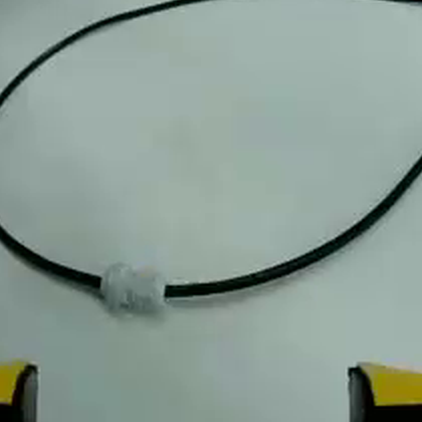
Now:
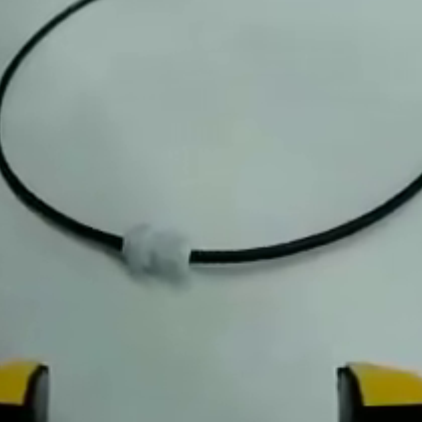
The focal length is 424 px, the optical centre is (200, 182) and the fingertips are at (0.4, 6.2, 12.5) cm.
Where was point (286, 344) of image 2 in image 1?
[271, 368]
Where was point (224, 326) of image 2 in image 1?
[205, 357]
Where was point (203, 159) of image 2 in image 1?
[175, 197]
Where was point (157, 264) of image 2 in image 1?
[133, 300]
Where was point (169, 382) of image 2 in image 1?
[155, 412]
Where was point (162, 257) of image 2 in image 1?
[138, 294]
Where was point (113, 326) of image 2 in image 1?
[97, 362]
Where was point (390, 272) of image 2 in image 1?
[365, 291]
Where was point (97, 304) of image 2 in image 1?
[80, 342]
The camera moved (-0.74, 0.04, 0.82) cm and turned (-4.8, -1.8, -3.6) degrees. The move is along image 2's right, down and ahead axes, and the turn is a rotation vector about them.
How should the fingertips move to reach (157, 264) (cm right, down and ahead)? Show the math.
Match in image 1: (133, 300)
Lens distortion: too large to triangulate
Depth by eye ≈ 20.8 cm
Right of the camera = (x − centre x) × depth / focal length = (157 − 200) × 20.8 / 424 = -2.1 cm
Down from the camera = (y − centre y) × depth / focal length = (264 − 182) × 20.8 / 424 = 4.0 cm
Offset = (right, down, depth) − fingertips = (-2.1, 4.0, 20.8) − (0.4, 6.2, 12.5) = (-2.5, -2.2, 8.3) cm
Is that point where the fingertips would close? no
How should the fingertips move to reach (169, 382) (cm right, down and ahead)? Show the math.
Match in image 1: (155, 412)
Lens distortion: too large to triangulate
Depth by eye ≈ 17.8 cm
Right of the camera ≈ -1.4 cm
Down from the camera ≈ 9.2 cm
Offset = (right, down, depth) − fingertips = (-1.4, 9.2, 17.8) − (0.4, 6.2, 12.5) = (-1.8, 3.0, 5.3) cm
Is that point where the fingertips would close? no
